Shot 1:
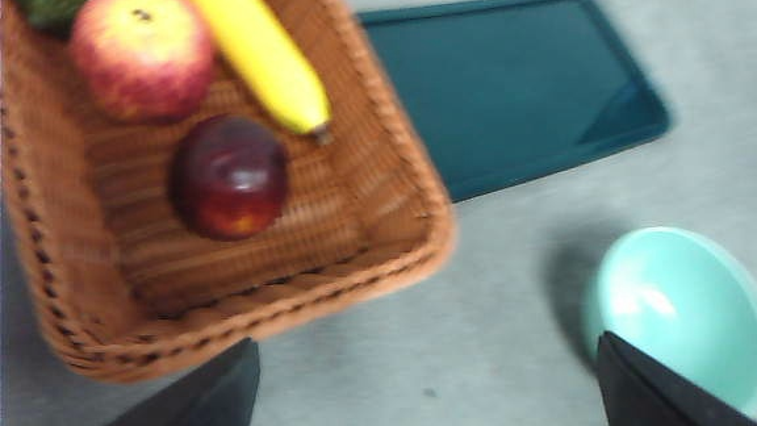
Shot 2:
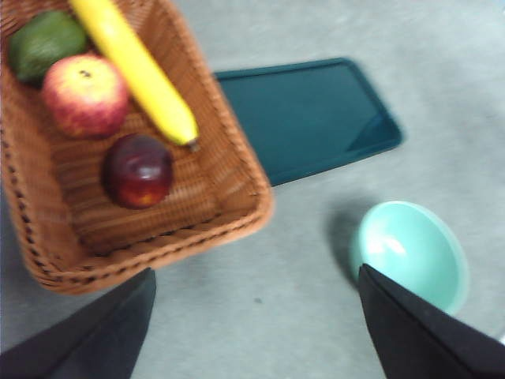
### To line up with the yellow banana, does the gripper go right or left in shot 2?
Left.

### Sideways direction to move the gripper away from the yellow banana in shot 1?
Right.

